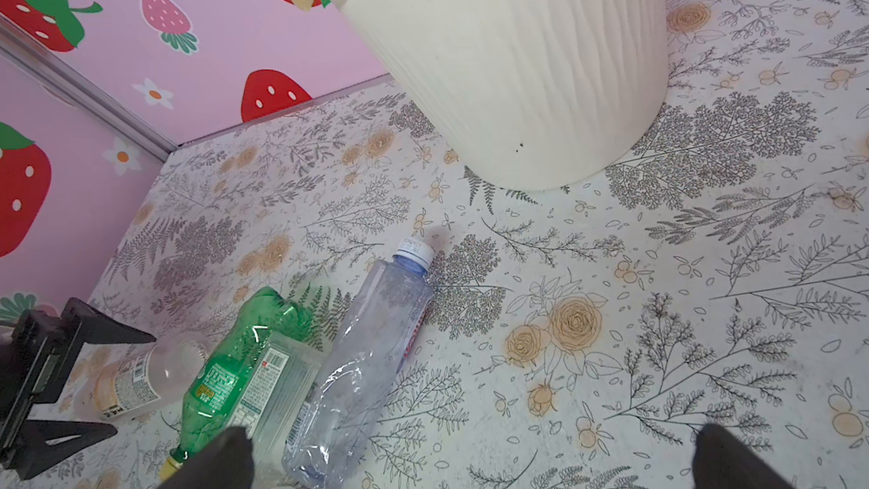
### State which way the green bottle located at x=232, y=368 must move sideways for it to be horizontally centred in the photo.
Right

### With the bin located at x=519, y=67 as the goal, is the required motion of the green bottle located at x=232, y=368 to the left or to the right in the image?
Right

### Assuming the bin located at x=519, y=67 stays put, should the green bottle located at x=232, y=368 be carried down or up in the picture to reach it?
Up

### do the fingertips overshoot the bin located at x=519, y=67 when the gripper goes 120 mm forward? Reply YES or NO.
NO

